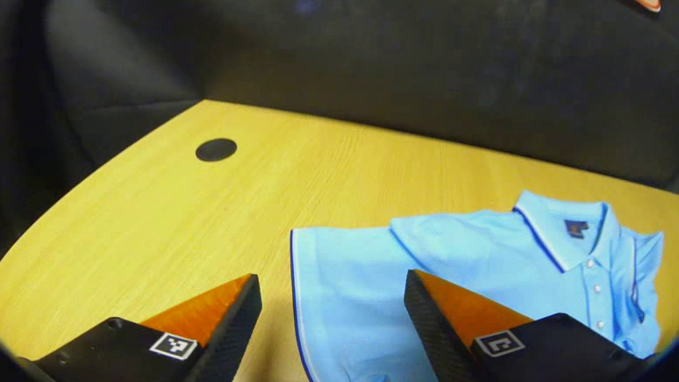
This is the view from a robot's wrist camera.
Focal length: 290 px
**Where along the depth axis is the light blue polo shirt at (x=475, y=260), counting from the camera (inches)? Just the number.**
8.1

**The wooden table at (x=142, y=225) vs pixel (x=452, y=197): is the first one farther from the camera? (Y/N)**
N

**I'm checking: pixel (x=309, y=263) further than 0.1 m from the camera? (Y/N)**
Y

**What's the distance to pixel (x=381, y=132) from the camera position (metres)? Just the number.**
0.360

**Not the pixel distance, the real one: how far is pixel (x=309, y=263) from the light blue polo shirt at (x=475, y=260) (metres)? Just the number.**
0.133

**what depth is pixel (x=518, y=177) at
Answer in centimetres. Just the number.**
29.8

